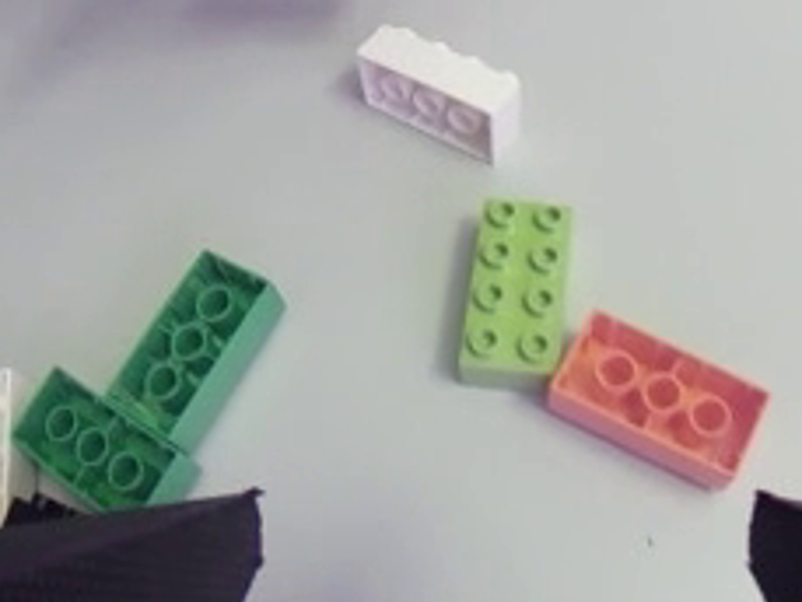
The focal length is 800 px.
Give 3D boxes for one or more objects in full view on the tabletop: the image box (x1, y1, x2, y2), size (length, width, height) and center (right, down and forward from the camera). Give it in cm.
light green toy brick: [109, 252, 284, 452], [6.3, 3.7, 2.3], [-6.9, 1.8, 27.0] cm
white toy brick: [357, 24, 518, 164], [6.7, 2.3, 3.1], [1.4, -7.8, 30.1] cm

